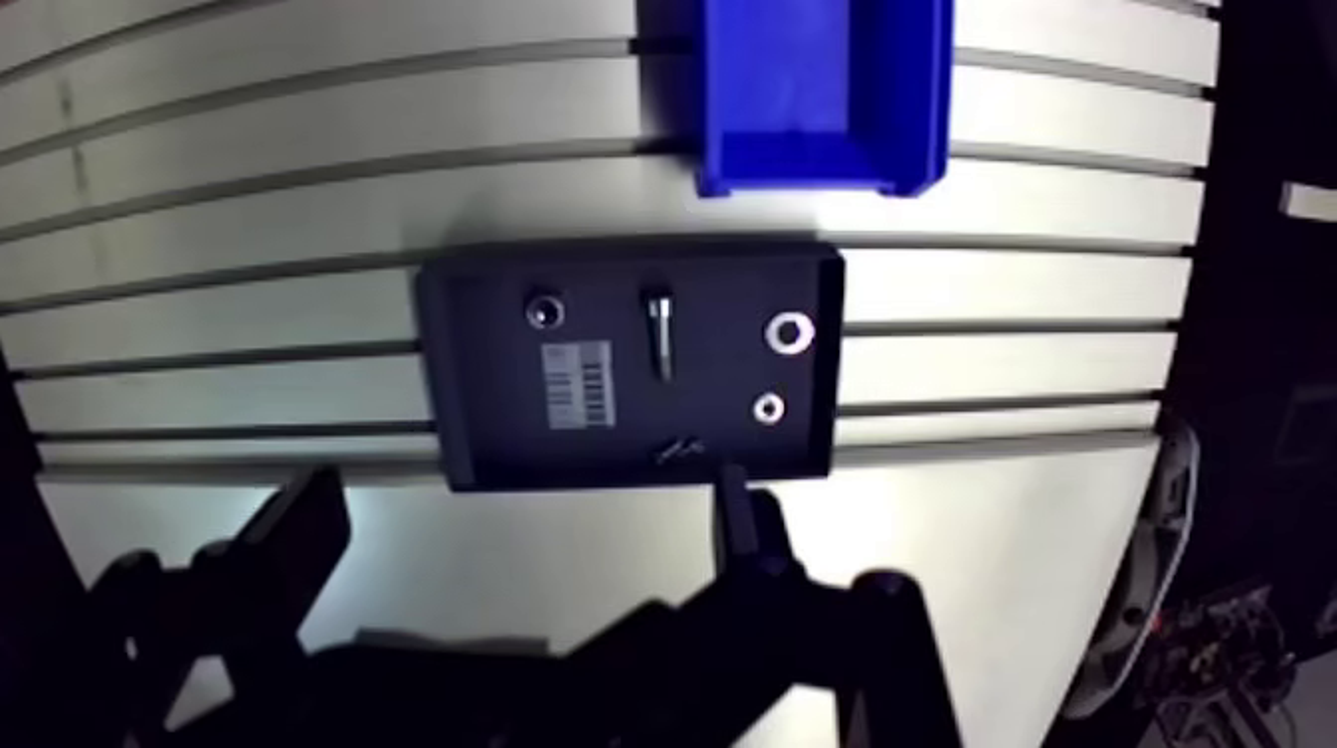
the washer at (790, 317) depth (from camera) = 39.0 centimeters.
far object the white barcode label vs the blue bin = The white barcode label.
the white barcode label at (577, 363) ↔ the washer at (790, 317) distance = 11.4 centimeters.
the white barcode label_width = 3.5 centimeters.
